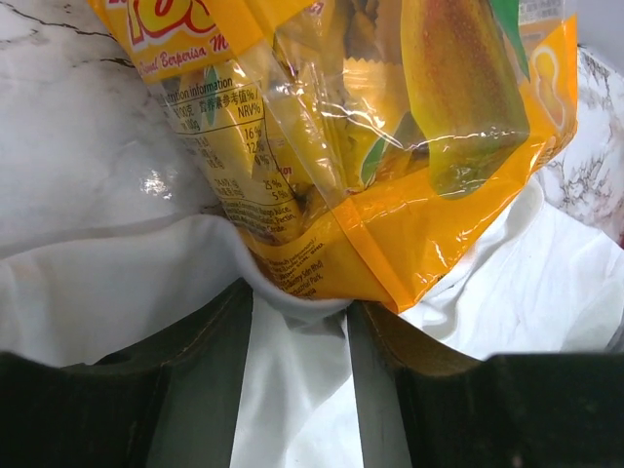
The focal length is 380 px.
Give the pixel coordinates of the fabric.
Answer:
(302,356)

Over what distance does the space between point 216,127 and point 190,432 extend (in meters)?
0.07

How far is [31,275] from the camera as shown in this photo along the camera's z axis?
3.77 inches

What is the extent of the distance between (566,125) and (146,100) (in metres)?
0.14

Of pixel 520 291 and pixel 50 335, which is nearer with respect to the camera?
pixel 50 335

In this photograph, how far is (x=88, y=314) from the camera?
0.10 m

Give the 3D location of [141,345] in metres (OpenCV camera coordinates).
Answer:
(-0.038, 0.024, 0.084)

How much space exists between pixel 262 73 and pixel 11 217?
80 millimetres

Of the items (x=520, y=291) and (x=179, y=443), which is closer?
(x=179, y=443)

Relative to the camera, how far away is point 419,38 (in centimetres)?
9.4

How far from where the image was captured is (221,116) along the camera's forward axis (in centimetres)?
9.3

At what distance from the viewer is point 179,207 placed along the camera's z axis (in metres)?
0.13

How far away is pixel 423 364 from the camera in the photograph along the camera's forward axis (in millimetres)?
69

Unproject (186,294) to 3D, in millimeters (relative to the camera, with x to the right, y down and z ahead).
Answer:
(-40, 18, 120)

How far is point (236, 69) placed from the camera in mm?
85

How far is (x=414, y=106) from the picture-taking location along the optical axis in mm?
98

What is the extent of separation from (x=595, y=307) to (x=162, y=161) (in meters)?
0.42

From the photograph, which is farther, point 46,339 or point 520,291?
point 520,291
